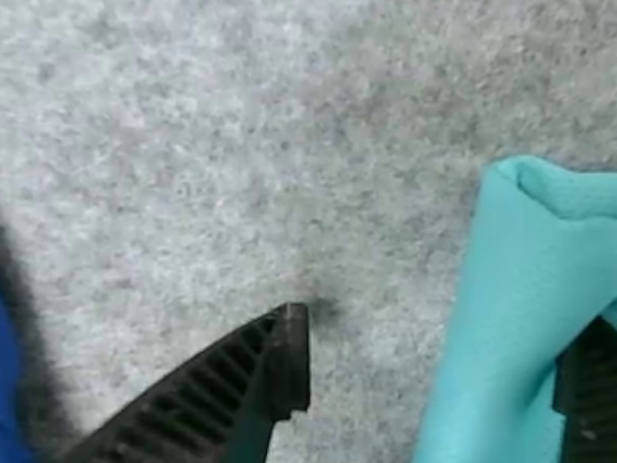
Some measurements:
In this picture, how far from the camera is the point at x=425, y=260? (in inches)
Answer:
~4.8 in
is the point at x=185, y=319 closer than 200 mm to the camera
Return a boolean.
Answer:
true
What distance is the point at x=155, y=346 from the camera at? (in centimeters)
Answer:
~13.2 cm
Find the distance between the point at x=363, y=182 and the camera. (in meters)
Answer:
~0.118 m
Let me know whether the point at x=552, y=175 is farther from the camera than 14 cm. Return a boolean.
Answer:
false
